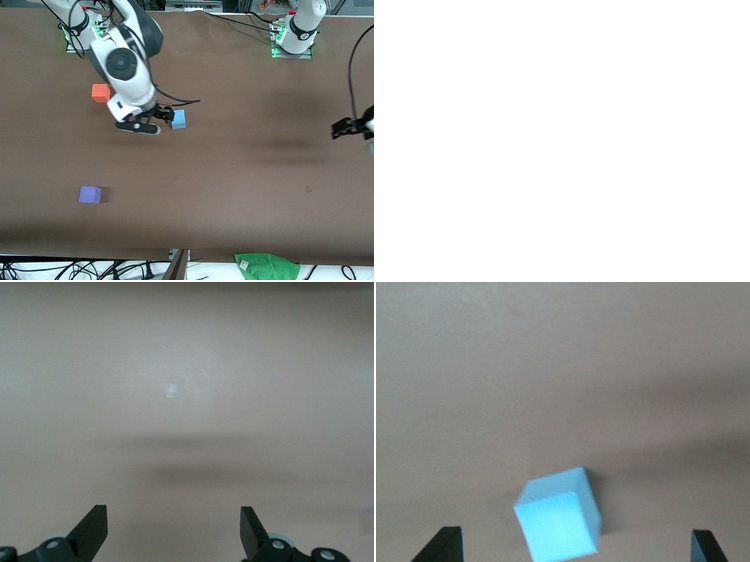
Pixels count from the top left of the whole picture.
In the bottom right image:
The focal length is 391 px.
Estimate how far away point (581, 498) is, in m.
0.355
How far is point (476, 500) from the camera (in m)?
0.408
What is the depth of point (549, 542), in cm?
34.6
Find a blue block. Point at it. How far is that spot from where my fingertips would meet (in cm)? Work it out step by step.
Where the fingertips would meet: at (580, 537), depth ≈ 16.4 cm
Blue block: at (558, 517), depth ≈ 34.2 cm
Ahead = object depth - fingertip depth = 34.2 - 16.4 = 17.8 cm
Right of the fingertips ≈ -3.1 cm
Down from the fingertips ≈ 4.7 cm
Distance = sqrt(ahead^2 + right^2 + down^2) = sqrt(17.8^2 + (-3.1)^2 + 4.7^2) = 18.7 cm
